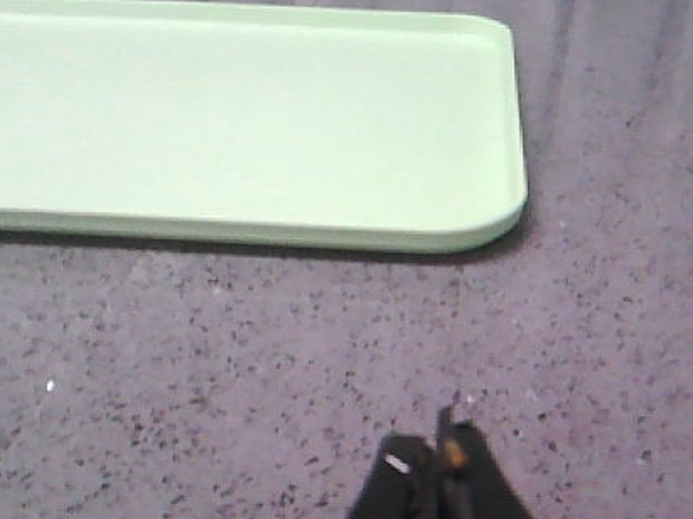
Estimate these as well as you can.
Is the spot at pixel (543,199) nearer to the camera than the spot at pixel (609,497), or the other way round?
spot at pixel (609,497)
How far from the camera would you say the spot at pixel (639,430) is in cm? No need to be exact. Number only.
21
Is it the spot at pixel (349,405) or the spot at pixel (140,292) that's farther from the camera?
spot at pixel (140,292)
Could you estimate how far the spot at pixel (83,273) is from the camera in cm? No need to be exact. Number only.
29
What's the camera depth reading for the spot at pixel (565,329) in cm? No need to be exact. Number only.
25
